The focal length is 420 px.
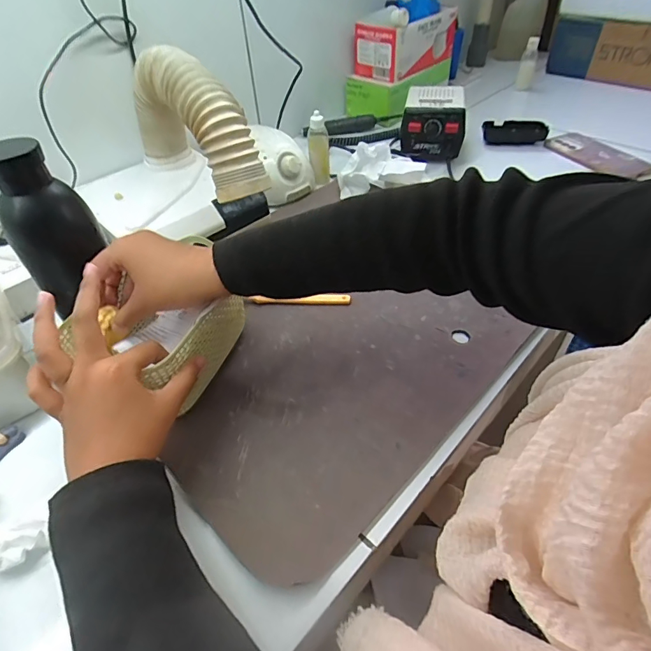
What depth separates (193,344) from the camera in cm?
36.1

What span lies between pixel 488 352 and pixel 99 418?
1.149 feet

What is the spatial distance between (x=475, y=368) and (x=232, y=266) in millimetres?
250

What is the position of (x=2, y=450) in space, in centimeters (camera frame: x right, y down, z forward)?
(-28.4, 11.0, 37.0)

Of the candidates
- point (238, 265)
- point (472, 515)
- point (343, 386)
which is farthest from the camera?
point (343, 386)

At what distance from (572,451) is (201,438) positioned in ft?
0.95

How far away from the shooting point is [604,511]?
0.490 ft

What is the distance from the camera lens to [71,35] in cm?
50.2

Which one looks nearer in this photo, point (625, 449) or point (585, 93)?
point (625, 449)

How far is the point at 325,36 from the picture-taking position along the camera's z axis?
77.3cm

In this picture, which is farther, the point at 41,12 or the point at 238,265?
the point at 41,12

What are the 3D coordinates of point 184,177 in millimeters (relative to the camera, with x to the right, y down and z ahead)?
(-193, -202, 575)

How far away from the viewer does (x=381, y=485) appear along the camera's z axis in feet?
1.10

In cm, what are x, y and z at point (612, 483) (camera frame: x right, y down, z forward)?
(10.3, 5.7, 15.1)

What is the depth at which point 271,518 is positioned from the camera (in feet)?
1.06

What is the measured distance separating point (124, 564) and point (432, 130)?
0.69m

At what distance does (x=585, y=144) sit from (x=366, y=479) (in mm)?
699

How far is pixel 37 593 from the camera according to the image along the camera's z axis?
0.30 metres

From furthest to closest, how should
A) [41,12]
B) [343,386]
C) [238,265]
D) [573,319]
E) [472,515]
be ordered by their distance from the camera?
1. [41,12]
2. [343,386]
3. [238,265]
4. [573,319]
5. [472,515]

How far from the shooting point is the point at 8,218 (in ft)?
1.13

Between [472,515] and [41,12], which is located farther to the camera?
[41,12]

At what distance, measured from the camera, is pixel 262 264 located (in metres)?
0.33

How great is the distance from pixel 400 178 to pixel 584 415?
49.2 cm
